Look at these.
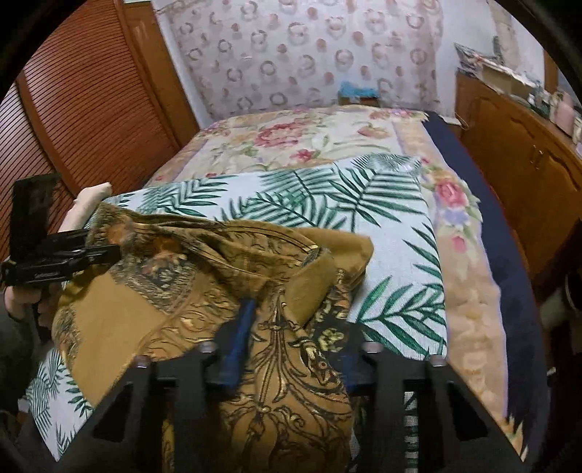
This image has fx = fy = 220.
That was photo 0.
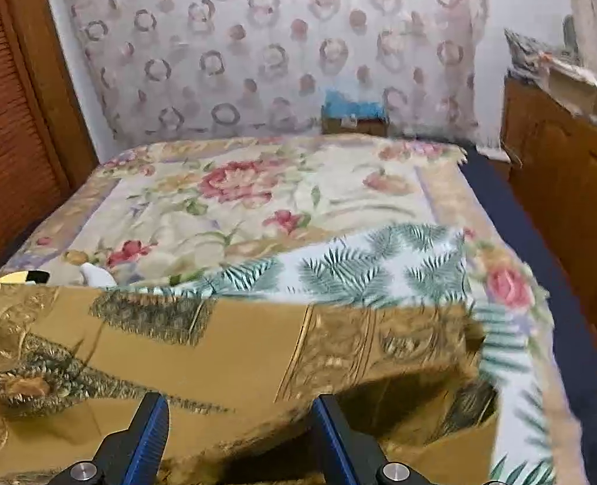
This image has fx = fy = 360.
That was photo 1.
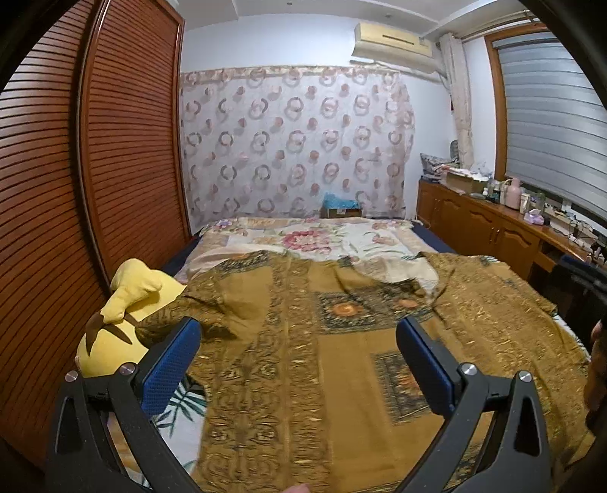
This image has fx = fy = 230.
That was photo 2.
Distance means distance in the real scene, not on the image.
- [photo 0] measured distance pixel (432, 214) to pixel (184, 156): 1.183 m.
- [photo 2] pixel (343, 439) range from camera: 0.155 m.
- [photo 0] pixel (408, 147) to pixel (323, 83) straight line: 1.205 m.
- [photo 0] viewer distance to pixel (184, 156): 1.065 m.
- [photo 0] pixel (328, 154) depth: 0.820 m.
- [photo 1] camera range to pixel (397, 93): 1.778 m.
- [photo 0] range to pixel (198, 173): 0.927 m.
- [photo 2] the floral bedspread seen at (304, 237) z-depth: 1.281 m.
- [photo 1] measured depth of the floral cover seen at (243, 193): 1.034 m.
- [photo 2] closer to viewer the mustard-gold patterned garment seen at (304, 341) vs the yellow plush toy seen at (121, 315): The mustard-gold patterned garment.
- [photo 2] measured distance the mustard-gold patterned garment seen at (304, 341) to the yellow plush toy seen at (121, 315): 0.405 m.
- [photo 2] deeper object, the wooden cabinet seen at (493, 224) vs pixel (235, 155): Pixel (235, 155).
